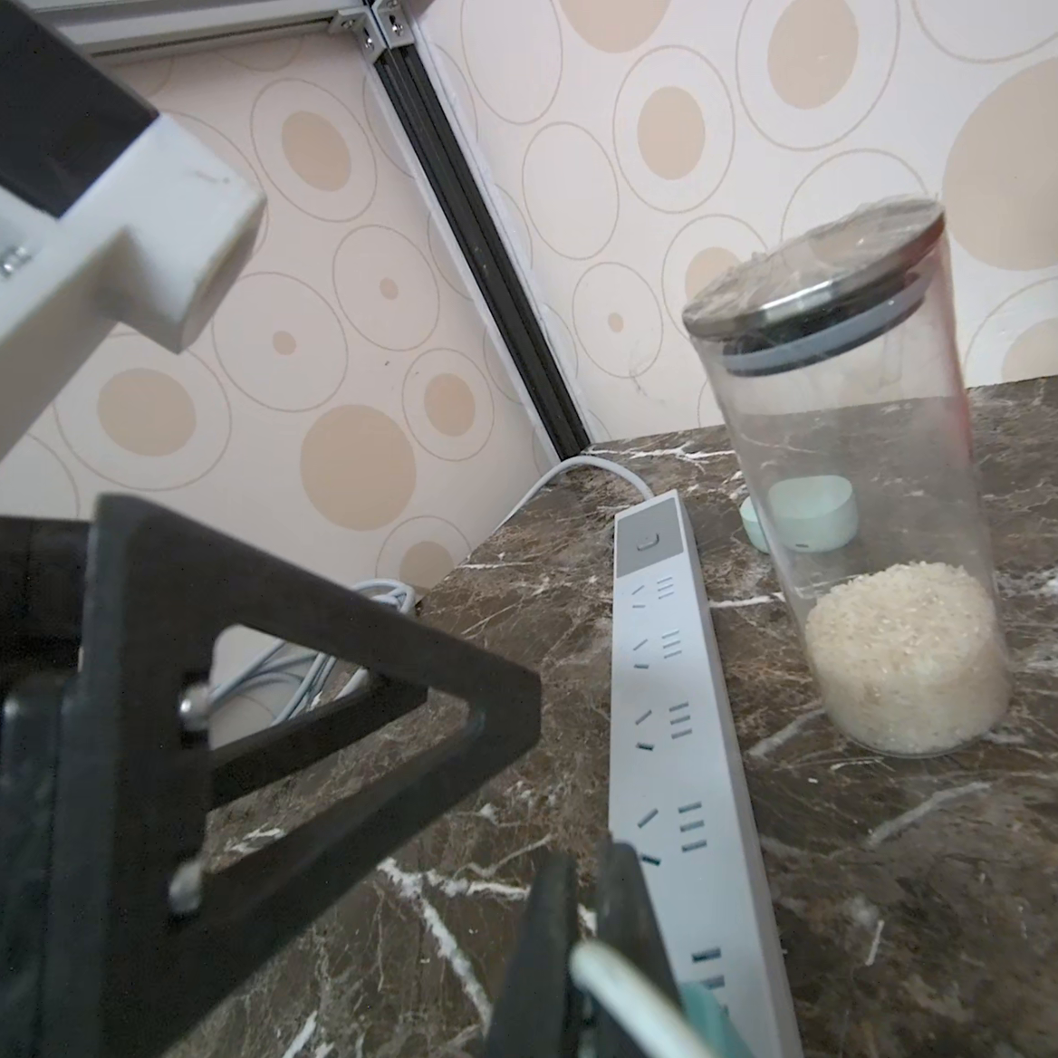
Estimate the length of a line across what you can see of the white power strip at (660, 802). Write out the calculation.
Physical size ≈ 4.6 cm
Edges: (610, 813), (746, 785)
Size in the image = √((746 - 610)² + (813 - 785)²) = 139 px
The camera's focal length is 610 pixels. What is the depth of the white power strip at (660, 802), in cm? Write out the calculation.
Depth = focal length × physical size / size in the image = 610 × 4.6 / 139 = 20.2 cm
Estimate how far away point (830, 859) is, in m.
0.193
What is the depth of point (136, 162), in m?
0.107
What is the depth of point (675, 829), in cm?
18.9
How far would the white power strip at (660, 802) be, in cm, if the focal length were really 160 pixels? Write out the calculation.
Depth = focal length × physical size / size in the image = 160 × 4.6 / 139 = 5.3 cm
